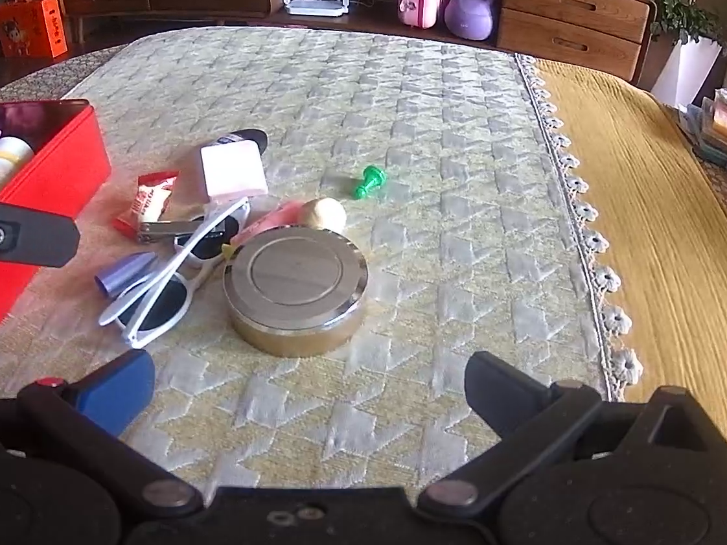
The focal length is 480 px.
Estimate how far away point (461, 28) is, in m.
1.464
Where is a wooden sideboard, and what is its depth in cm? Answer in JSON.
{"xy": [569, 8], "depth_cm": 125.6}
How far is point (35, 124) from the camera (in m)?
0.350
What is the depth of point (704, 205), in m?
0.325
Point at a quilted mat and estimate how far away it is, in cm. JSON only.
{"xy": [387, 111], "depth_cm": 42.6}
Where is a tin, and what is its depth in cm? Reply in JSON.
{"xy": [295, 289], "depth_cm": 23.8}
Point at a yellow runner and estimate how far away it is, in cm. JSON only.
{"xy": [679, 254], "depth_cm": 28.3}
